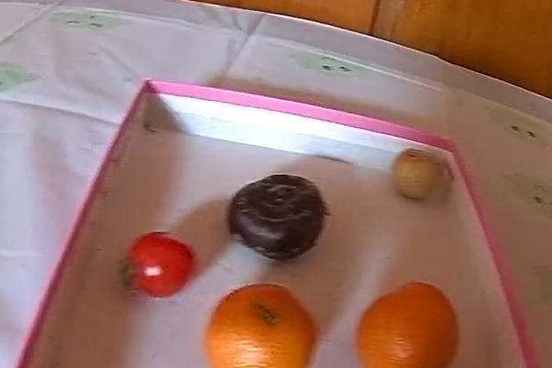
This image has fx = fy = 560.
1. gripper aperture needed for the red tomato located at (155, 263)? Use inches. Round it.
Somewhere near 1 in.
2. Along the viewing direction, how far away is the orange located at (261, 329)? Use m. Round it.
0.18 m from the camera.
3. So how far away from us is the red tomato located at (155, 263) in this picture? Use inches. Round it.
I'd say 8 in.
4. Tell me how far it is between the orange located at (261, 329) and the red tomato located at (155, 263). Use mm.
~52 mm
